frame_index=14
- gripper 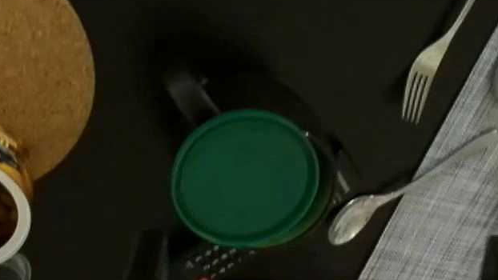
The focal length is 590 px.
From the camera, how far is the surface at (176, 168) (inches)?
approximately 13.1 inches
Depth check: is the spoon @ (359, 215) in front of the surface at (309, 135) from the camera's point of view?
no
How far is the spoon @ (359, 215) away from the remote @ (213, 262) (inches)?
approximately 5.3 inches
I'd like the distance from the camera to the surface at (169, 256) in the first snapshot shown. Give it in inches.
approximately 19.3 inches
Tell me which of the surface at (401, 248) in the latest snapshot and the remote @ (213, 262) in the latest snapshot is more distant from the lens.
the surface at (401, 248) in the latest snapshot
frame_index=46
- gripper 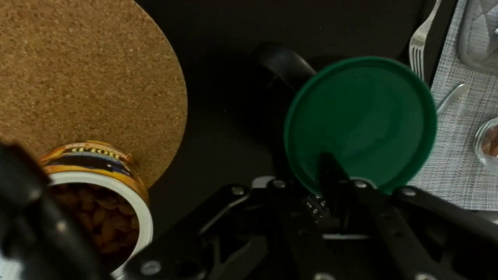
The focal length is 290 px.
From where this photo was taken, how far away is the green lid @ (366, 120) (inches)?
approximately 6.7 inches
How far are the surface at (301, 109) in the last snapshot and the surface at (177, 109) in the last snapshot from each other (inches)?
approximately 4.4 inches
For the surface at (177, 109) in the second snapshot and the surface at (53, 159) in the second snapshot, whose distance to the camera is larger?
the surface at (177, 109) in the second snapshot
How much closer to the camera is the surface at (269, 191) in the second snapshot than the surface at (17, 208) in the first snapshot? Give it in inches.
9.4 inches
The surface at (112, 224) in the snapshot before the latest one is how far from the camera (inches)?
approximately 18.4 inches
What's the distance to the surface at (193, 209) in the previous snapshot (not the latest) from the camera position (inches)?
approximately 13.8 inches
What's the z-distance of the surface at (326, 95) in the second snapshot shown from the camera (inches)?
approximately 6.3 inches
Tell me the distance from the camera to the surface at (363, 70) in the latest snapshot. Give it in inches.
approximately 6.2 inches
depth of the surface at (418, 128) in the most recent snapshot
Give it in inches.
approximately 6.9 inches
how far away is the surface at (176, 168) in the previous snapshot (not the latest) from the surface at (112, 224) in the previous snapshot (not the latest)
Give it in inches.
approximately 6.3 inches
